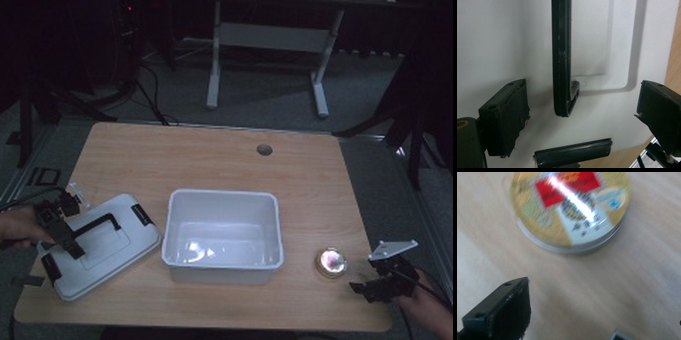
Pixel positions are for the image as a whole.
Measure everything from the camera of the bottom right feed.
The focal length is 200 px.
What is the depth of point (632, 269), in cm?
13.3
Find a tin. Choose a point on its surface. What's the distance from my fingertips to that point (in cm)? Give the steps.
Where the fingertips would meet: pixel (603, 291), depth: about 11.2 cm
Tin: pixel (570, 207), depth: about 11.2 cm
Ahead = object depth - fingertip depth = 11.2 - 11.2 = 0.0 cm
Right of the fingertips: about -1.8 cm
Down from the fingertips: about -4.7 cm
Straight-line distance = sqrt(ahead^2 + right^2 + down^2) = sqrt(0.0^2 + (-1.8)^2 + (-4.7)^2) = 5.0 cm
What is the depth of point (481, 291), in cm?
12.7
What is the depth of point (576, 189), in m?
0.114
